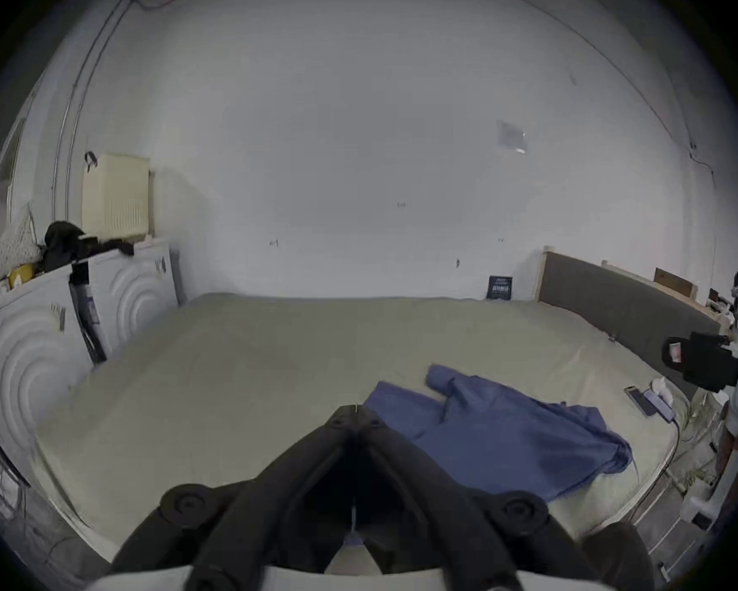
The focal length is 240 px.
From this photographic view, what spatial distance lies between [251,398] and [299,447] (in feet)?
1.585

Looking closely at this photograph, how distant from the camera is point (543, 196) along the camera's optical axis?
1.170 m

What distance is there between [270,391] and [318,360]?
167 mm

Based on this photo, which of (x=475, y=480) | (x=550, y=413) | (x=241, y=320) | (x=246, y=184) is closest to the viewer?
(x=475, y=480)

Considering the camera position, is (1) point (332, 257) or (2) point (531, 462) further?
(1) point (332, 257)

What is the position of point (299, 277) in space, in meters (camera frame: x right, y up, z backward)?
(-0.364, 0.095, -1.214)

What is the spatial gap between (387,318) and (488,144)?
3.676 ft

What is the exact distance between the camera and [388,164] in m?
1.084

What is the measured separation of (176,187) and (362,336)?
134.5 centimetres

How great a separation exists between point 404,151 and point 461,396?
1.117m

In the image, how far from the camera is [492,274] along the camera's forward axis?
1.294m

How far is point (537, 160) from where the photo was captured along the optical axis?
1.099m

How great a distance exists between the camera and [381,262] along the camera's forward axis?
1226 mm

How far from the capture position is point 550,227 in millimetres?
1227

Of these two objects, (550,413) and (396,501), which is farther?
(550,413)

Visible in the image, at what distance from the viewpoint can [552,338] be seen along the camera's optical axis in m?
0.761

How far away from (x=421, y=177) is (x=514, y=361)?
946mm

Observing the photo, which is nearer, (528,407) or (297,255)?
(528,407)

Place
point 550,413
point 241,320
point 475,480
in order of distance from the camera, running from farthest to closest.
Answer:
1. point 241,320
2. point 550,413
3. point 475,480

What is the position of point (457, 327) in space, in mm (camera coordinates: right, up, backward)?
(335, -119, -862)

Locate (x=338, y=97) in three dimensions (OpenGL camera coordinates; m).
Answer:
(-0.140, 1.012, -0.949)

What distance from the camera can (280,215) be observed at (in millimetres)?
1114

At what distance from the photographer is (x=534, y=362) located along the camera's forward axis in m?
0.625
